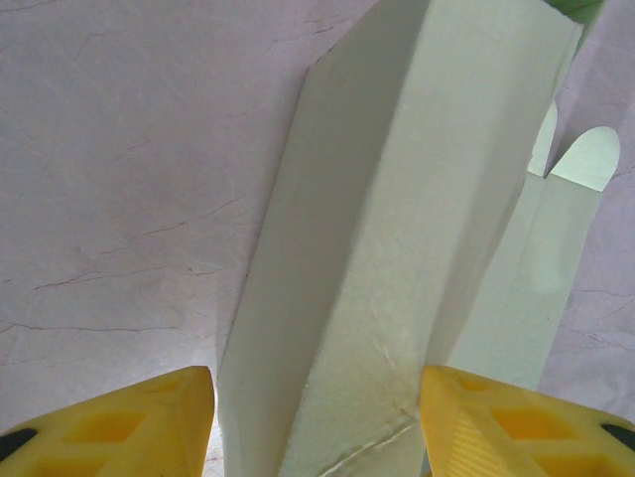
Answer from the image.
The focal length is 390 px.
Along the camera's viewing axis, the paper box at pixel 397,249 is 3 in out.
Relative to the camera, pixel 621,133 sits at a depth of 9 in.
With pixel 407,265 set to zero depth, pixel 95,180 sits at 3 in.
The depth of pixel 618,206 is 9 in.
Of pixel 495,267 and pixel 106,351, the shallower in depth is pixel 106,351.
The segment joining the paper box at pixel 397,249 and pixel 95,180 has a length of 5 in.
